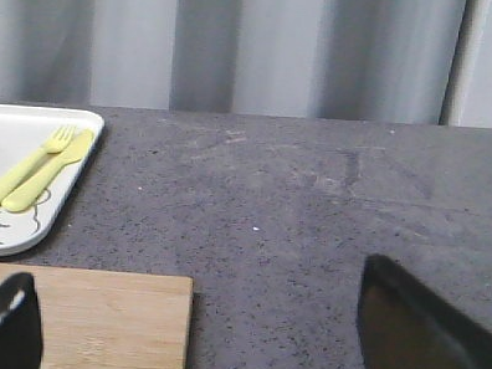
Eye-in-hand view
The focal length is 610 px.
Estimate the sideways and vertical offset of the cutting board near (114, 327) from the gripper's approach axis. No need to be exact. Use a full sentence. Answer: To center the cutting board near (114, 327) on the tool axis, the gripper moves 5cm to the left and 17cm down.
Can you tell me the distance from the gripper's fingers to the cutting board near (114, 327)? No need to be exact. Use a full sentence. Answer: The gap between the jaw tips and the cutting board near (114, 327) is about 27cm.
